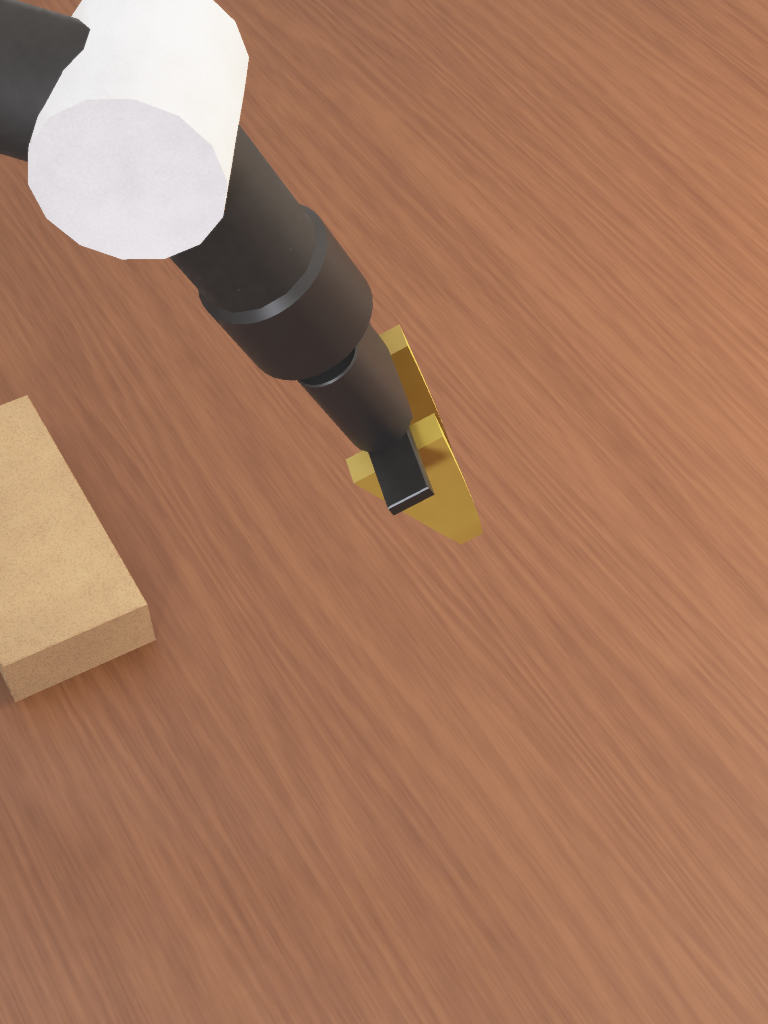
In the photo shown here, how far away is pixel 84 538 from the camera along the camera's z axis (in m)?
0.947

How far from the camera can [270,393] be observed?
3.523 feet

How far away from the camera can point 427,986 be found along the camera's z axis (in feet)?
2.608

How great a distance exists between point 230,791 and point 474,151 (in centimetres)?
59.3

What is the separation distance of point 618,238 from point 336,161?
233mm

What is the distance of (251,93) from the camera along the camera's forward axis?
1302 millimetres

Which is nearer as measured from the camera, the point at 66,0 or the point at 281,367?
the point at 281,367

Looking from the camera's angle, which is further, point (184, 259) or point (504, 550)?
point (504, 550)

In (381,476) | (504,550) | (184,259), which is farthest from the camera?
(504,550)

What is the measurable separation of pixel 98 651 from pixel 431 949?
0.263m

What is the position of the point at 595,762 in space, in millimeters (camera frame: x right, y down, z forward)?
(117, 139, 877)

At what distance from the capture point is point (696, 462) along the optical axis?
3.346 ft

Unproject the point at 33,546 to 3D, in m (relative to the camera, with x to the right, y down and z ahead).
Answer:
(-0.209, 0.021, 0.944)

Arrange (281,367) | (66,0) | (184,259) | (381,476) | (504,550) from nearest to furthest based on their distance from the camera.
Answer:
(184,259) → (281,367) → (381,476) → (504,550) → (66,0)

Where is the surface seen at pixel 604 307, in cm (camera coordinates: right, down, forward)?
(15.6, -14.4, 111.9)

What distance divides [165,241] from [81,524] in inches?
20.53

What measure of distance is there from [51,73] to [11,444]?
586mm

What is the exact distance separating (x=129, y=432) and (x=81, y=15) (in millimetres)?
612

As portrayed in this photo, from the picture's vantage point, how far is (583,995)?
78.9 centimetres

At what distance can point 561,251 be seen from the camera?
1160 millimetres

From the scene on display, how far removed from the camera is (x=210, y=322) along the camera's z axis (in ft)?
3.682

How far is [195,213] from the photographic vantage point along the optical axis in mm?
446
